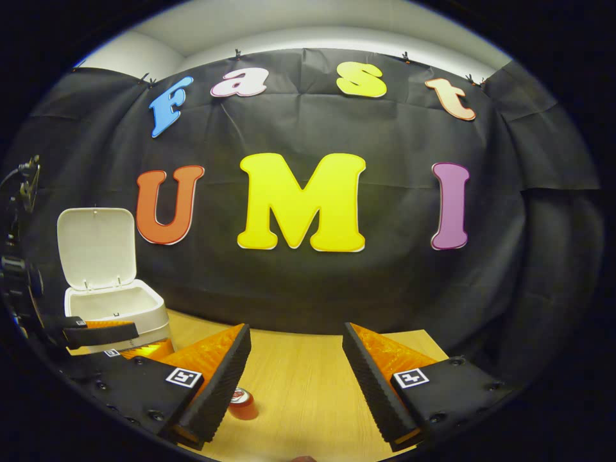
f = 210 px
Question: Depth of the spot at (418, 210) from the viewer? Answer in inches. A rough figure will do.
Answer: 21 inches

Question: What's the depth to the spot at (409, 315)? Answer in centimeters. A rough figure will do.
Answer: 58 centimeters

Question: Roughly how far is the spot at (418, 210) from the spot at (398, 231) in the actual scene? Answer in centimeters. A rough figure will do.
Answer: 9 centimeters

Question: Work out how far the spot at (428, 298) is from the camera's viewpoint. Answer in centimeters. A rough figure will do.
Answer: 56 centimeters

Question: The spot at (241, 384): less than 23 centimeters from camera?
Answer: No

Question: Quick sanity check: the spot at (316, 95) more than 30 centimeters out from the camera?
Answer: Yes

